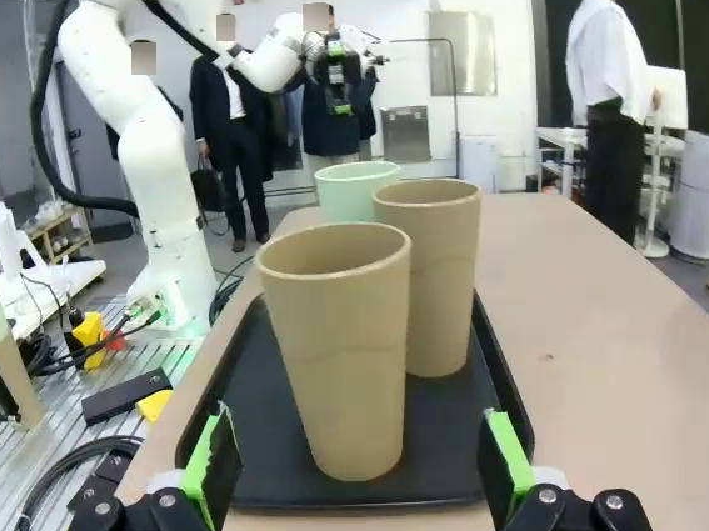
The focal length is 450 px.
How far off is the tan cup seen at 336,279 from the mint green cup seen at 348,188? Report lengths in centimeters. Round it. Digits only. 22
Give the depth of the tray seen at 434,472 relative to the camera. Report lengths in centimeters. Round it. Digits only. 29
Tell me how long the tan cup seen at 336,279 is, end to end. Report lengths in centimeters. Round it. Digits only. 17
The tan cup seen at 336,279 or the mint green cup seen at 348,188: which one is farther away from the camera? mint green cup
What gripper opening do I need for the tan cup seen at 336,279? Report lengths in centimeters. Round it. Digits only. 7
